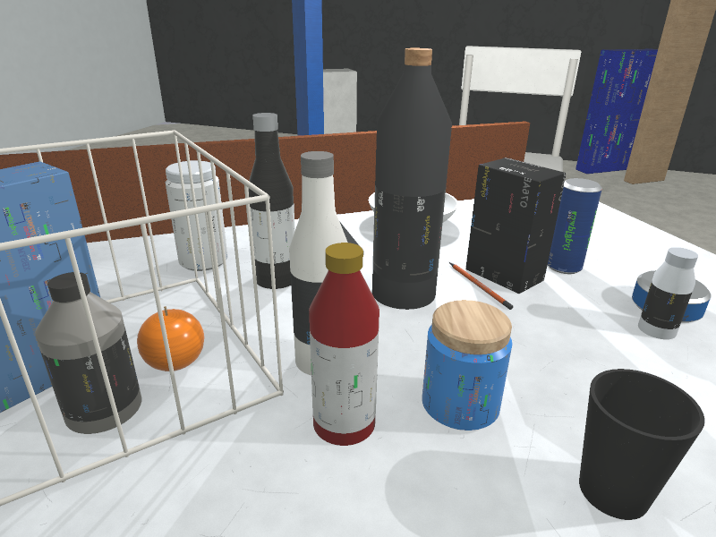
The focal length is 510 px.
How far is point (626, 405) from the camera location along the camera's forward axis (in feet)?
1.357

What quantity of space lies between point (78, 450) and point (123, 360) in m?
0.086

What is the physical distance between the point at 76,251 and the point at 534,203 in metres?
0.526

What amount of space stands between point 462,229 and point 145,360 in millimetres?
581

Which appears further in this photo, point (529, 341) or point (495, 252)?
point (495, 252)

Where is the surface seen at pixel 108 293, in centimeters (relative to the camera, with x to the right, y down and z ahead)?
(-34.1, 3.4, 69.2)

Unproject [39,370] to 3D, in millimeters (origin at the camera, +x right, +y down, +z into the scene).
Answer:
(-318, 102, 507)

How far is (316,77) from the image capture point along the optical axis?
7.727ft

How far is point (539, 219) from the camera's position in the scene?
662mm

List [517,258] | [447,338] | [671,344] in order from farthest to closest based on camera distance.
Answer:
[517,258] → [671,344] → [447,338]

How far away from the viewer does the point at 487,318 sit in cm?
45.8

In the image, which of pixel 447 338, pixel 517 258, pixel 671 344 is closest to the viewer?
pixel 447 338

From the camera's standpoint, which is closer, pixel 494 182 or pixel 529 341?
pixel 529 341

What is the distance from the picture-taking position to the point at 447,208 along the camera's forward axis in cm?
93.5

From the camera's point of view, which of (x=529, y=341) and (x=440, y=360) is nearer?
(x=440, y=360)

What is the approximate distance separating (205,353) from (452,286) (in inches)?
13.65

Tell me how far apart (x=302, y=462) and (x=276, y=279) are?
0.310 m

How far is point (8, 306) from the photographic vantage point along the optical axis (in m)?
0.466

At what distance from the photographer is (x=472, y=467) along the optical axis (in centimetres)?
43.7

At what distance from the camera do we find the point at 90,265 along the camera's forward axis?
0.517m

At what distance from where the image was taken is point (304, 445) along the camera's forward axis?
45.7 cm

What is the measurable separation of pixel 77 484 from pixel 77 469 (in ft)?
0.041

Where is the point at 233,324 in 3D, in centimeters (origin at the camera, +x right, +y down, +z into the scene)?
(-15.2, 6.8, 61.7)
